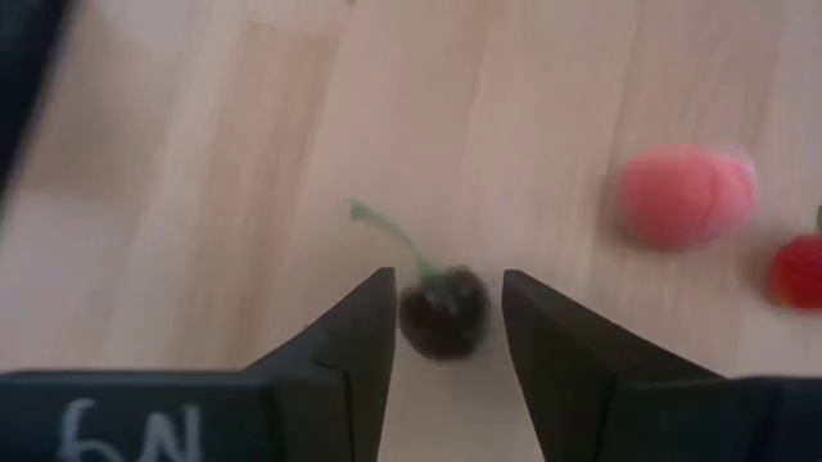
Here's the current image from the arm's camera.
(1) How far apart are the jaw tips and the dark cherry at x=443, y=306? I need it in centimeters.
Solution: 0.6cm
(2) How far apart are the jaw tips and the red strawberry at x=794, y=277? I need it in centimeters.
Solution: 9.9cm
